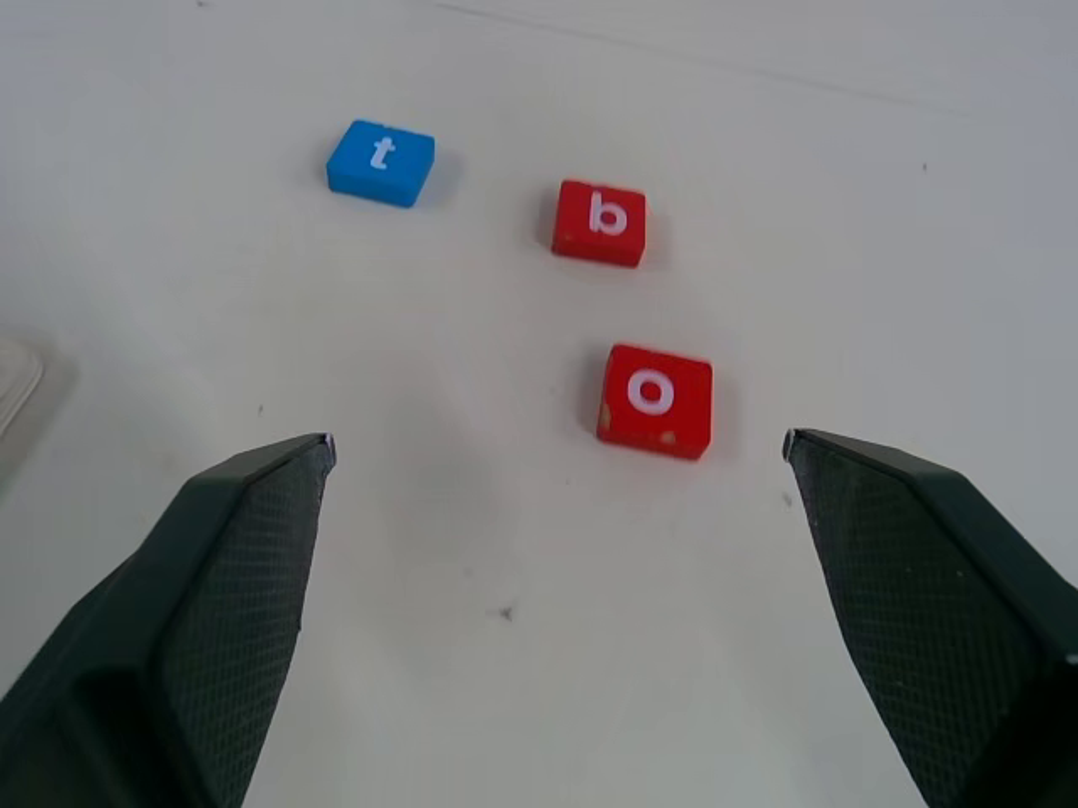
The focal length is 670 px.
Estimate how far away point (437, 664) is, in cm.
16.3
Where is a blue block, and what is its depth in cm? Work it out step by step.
Location: (379, 164)
Edges: (333, 152), (427, 173)
Size in pixels = √((427 - 333)² + (173 - 152)²) = 96 px
Physical size ≈ 3.6 cm
Depth = focal length · physical size / size in pixels = 670 · 3.6 / 96 = 25.1 cm
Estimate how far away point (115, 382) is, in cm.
20.0
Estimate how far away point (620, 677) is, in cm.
16.7
